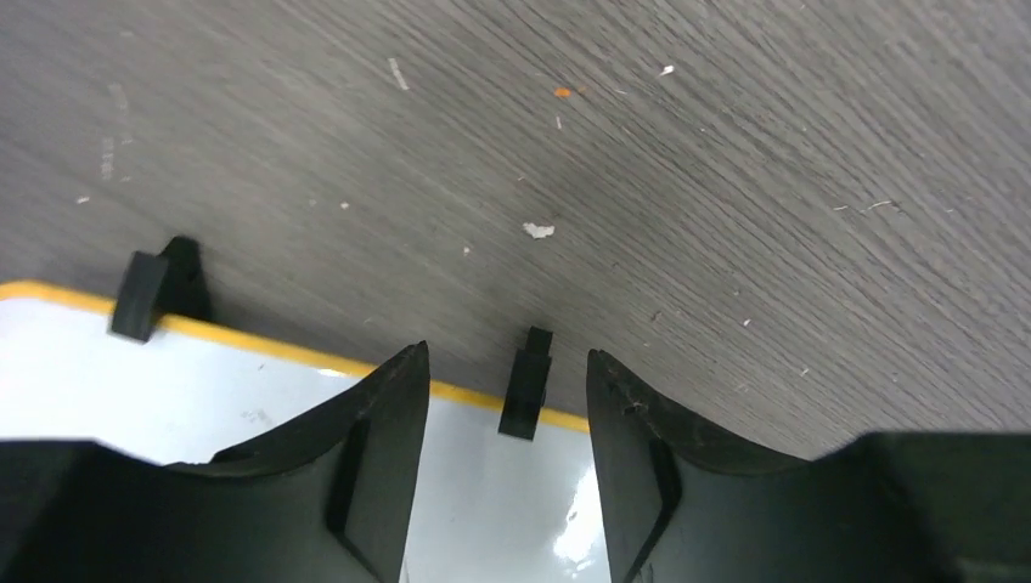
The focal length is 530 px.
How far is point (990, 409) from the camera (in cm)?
20.0
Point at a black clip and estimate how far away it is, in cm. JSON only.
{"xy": [525, 388], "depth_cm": 18.4}
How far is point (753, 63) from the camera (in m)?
0.140
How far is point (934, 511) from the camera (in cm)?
3.1
